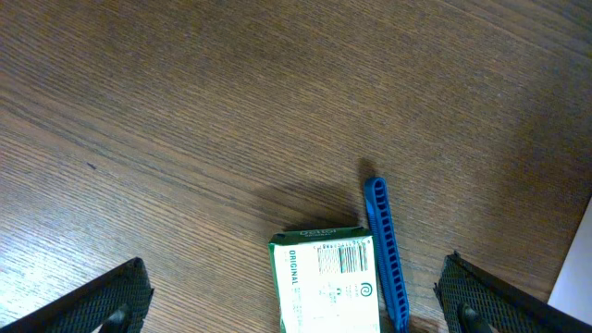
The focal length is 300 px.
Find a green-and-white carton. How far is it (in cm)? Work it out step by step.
Location: (324, 267)
Edge pixels: (275, 286), (376, 279)
Apparent size = √((376 − 275)² + (286 − 279)²) = 101 px
Physical size ≈ 5.2 cm
Distance = focal length × physical size ÷ apparent size = 300 × 5.2 ÷ 101 = 15.4 cm
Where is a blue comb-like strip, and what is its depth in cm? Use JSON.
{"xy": [375, 185], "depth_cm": 17.4}
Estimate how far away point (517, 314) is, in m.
0.063
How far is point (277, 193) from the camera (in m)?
0.182
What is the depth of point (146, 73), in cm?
18.0
